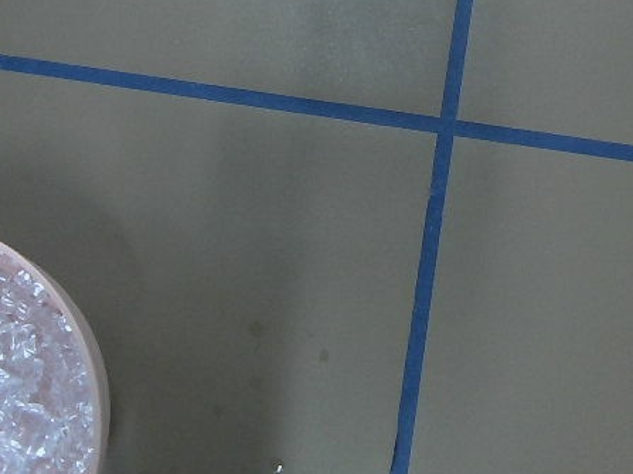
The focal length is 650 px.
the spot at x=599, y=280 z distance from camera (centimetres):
39.8
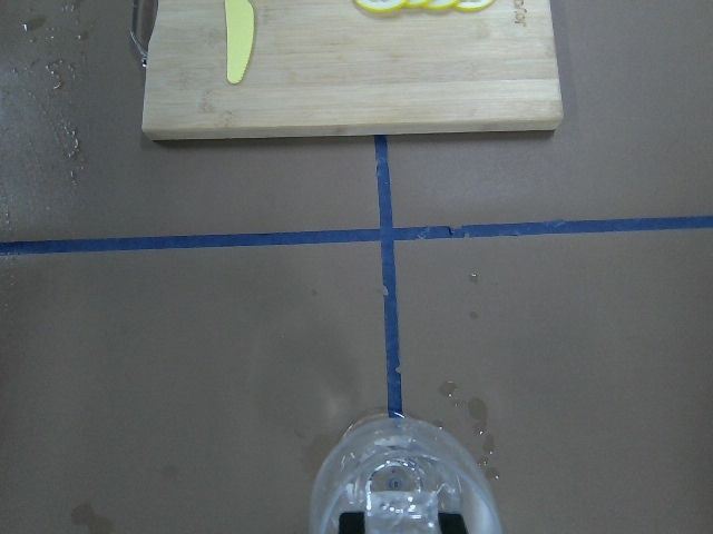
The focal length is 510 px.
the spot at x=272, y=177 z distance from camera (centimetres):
41.0
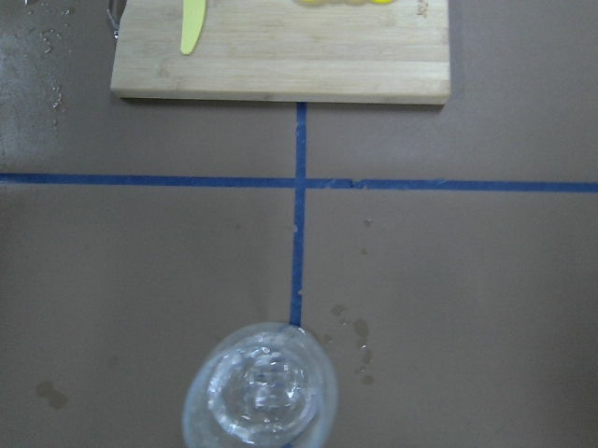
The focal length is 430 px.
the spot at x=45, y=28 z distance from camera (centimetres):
45.8
